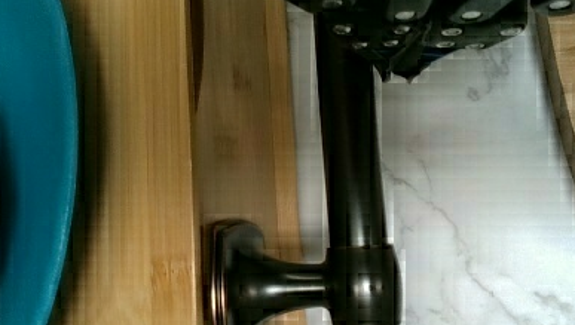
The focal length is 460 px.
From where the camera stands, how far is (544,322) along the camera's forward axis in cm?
19.5

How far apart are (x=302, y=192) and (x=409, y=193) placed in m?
0.051

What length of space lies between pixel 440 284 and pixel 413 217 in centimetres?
3.2

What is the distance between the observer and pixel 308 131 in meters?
0.227

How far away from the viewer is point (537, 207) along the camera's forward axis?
7.89 inches

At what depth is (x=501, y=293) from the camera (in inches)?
7.90

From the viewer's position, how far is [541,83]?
0.673 ft

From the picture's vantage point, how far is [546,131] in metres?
0.202

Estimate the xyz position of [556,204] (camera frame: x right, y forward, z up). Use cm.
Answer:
(11.8, 19.8, -1.8)

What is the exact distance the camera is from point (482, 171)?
0.684 feet

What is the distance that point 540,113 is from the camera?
20.4cm

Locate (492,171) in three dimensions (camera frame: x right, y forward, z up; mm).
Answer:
(93, 207, -4)

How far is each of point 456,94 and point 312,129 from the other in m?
0.070

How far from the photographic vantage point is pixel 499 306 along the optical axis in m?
0.200

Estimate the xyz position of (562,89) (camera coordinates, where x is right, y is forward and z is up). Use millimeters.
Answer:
(121, 199, 32)

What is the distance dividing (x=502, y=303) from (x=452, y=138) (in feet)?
0.251
